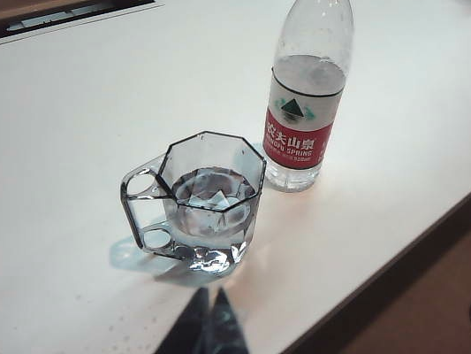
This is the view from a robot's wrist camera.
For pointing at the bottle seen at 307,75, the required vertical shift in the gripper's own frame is down.
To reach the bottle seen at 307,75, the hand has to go right.
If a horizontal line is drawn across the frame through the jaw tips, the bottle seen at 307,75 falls above it.
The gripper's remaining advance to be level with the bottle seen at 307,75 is 244 millimeters.
